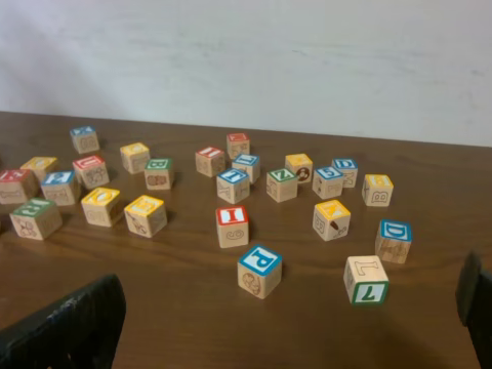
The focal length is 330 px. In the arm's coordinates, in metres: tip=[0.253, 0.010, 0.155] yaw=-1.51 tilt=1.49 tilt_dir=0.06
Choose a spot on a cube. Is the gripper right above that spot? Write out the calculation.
Cube: at (261, 261)
Going straight down, the gripper lands: below the image
Error right in the image ≈ -0.020 m
Error up in the image ≈ 0.155 m
Image right, in the arm's axes = (cos(yaw), sin(yaw)) = (cos(-1.51), sin(-1.51)) = (0.061, -0.998)
Image up, in the arm's axes = (-sin(yaw), cos(yaw)) = (0.998, 0.061)
Move = error right · image right + error up · image up = -0.020 · (0.061, -0.998) + 0.155 · (0.998, 0.061) = (0.153, 0.029) m
Target = tip + move = (0.253, 0.010) + (0.153, 0.029) = (0.406, 0.039) m
Distance to move = √(0.153² + 0.029²) = 0.156 m
Lined up (within 0.02 m)? 0.156 ≥ 0.02, so no
